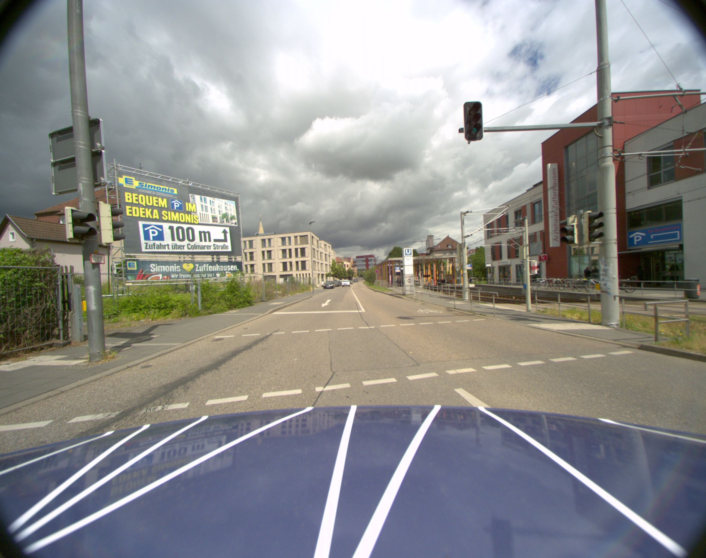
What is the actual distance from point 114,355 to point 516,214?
43.0m

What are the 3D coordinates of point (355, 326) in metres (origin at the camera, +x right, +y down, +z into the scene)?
(0.05, 1.59, 8.83)

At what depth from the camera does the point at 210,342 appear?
6.97 metres

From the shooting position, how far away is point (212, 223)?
1531 centimetres

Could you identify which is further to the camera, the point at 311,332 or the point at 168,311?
the point at 168,311

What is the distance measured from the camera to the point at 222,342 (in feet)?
23.1

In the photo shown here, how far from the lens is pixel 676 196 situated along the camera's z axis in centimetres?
1765

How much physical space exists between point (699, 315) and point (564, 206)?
2130 cm

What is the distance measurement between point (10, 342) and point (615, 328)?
15.0 meters

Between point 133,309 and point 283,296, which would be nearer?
point 133,309

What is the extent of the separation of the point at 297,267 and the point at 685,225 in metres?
61.7

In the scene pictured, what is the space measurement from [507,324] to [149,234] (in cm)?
1690

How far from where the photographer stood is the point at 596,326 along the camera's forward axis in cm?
773

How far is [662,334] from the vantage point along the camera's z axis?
622 cm

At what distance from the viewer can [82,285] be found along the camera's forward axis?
4.67 m

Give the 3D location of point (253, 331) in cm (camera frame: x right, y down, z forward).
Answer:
(-340, 169, 838)

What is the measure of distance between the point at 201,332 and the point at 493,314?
1151 cm

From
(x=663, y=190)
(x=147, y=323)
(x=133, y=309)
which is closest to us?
(x=147, y=323)

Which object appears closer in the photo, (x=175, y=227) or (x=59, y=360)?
(x=59, y=360)

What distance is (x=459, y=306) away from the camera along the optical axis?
14.0 m

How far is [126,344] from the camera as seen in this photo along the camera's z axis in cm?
685

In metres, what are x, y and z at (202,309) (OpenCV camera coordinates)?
(-7.07, 1.30, 11.56)

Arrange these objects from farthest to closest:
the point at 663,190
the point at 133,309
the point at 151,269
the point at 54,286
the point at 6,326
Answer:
1. the point at 663,190
2. the point at 151,269
3. the point at 133,309
4. the point at 54,286
5. the point at 6,326
